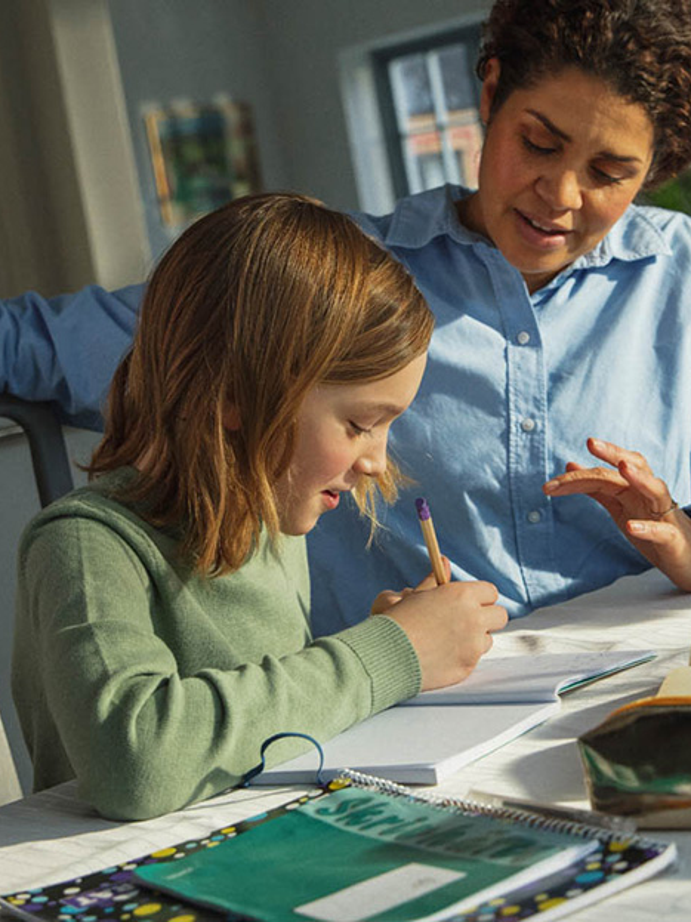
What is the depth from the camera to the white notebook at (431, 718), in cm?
102.4
